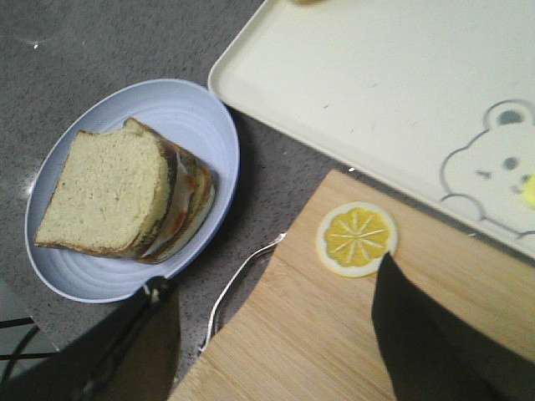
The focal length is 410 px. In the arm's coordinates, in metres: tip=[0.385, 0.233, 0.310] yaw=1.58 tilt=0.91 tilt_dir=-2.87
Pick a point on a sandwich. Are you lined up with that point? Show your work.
Sandwich: at (132, 198)
Where the gripper would land, going straight down: (363, 369)
Error right in the picture ≈ -0.156 m
Error up in the picture ≈ 0.123 m
Picture right, in the arm's axes = (cos(yaw), sin(yaw)) = (cos(1.58), sin(1.58)) = (-0.009, 1.000)
Picture up, in the arm's axes = (-sin(yaw), cos(yaw)) = (-1.000, -0.009)
Move = error right × picture right + error up × picture up = -0.156 × (-0.009, 1.000) + 0.123 × (-1.000, -0.009) = (-0.122, -0.157) m
New position = tip + move = (0.385, 0.233) + (-0.122, -0.157) = (0.263, 0.076) m
Distance to move = √((-0.122)² + (-0.157)²) = 0.199 m
Lined up (within 0.02 m)? 0.199 ≥ 0.02, so no
